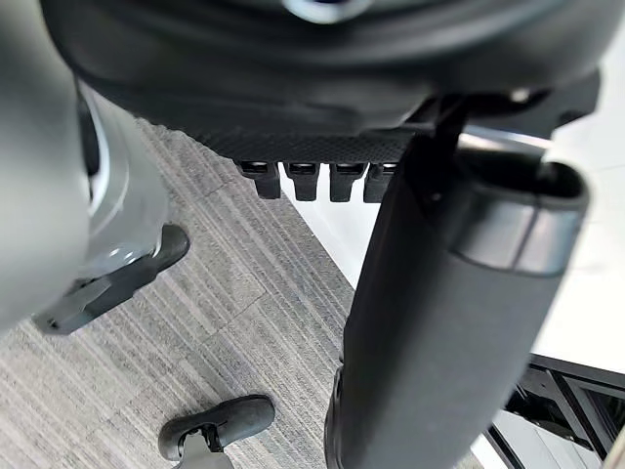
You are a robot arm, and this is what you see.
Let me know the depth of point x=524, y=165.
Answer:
Approximately 4.5 cm.
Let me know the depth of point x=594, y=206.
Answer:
Approximately 18.9 cm.
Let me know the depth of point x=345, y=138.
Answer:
Approximately 6.9 cm.
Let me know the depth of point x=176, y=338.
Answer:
Approximately 53.3 cm.
